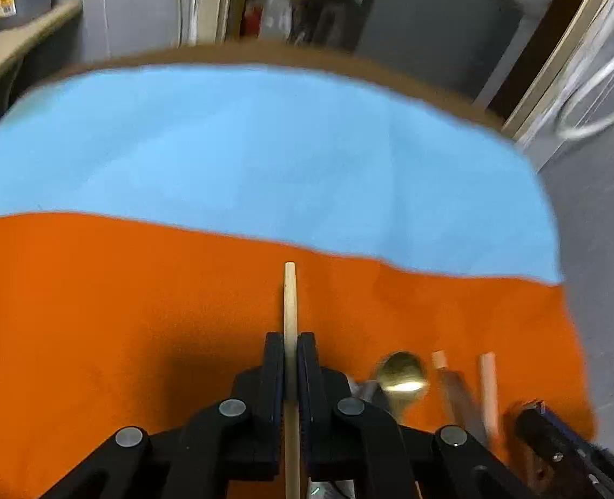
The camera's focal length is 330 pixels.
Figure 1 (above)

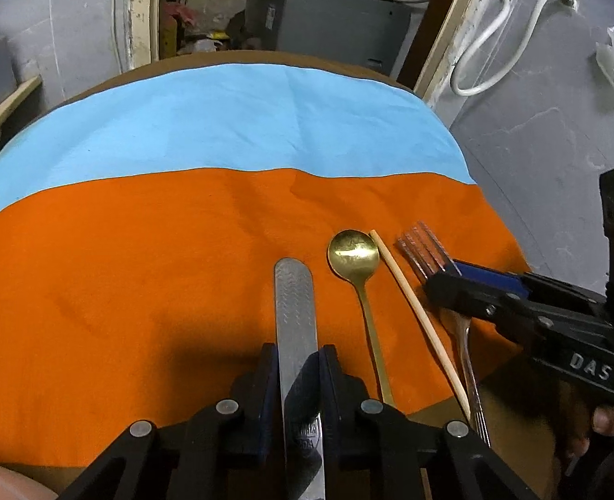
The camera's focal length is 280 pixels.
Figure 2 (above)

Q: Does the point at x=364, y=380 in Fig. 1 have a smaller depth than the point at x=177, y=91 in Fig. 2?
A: Yes
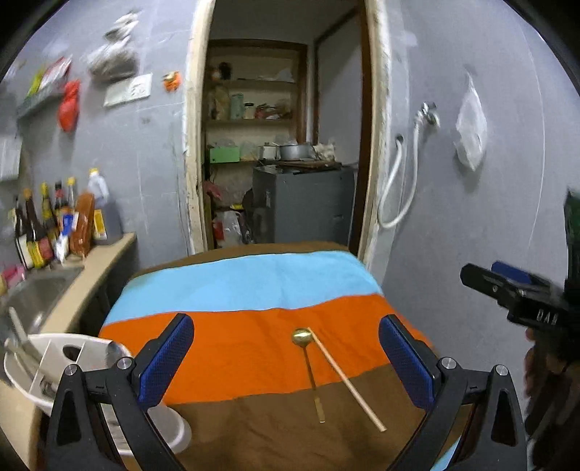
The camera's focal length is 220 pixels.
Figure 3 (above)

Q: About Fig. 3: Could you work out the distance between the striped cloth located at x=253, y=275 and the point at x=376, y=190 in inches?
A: 26.6
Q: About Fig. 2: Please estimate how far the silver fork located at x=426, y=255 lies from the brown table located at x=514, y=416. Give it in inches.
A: 4.5
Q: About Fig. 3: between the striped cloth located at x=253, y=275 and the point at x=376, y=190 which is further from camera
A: point at x=376, y=190
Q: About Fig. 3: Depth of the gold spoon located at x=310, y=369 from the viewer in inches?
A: 9.7
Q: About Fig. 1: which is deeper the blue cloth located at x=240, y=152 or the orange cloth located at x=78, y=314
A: blue cloth
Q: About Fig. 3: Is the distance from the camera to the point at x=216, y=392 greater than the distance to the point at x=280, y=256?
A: No
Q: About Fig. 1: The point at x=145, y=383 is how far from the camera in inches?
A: 4.7
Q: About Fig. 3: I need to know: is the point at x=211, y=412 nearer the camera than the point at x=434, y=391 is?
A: No
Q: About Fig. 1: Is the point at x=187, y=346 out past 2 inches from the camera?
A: Yes
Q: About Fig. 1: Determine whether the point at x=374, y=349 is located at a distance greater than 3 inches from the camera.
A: Yes
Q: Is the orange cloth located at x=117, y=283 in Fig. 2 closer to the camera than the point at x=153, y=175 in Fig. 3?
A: Yes
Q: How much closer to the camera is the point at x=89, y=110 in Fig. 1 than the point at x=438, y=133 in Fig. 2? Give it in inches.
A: 3.4
